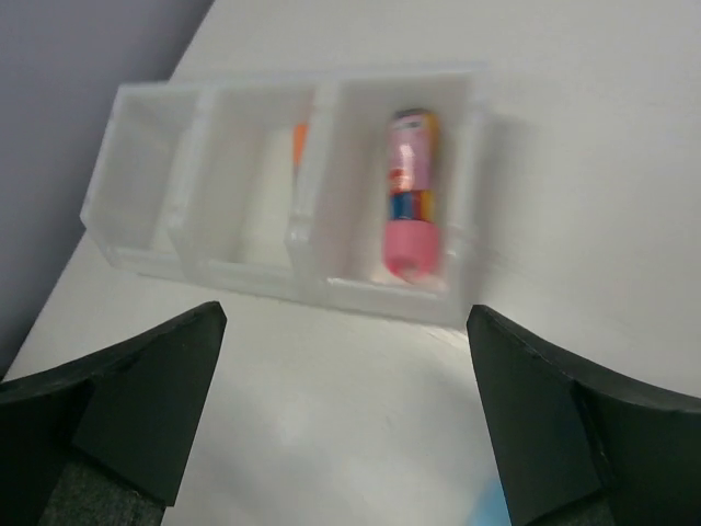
If I'm looking through this camera, how far away is the point at (670,128)? No need to be exact. Reply in plain English.
I'd estimate 32 cm.
What's the range from the camera to the point at (6,375)? No need to be exact. Reply in plain English.
The camera is 53 cm from the point at (6,375).
Report the depth value at the point at (348,423). No need to be exact. Reply in plain English.
Its depth is about 36 cm.
What's the distance from my viewpoint to the point at (72,488)? No need to be exact. Reply in plain English.
Maybe 7 cm.
Is the point at (589,230) less than 40 cm out from the lens?
Yes.
What distance separates the point at (145,162) from the camera? No need to be exact. Reply in plain English.
46 cm, roughly.
What's the range from the camera to the point at (170,447)? No need to be exact. Reply in plain English.
Estimated at 11 cm.
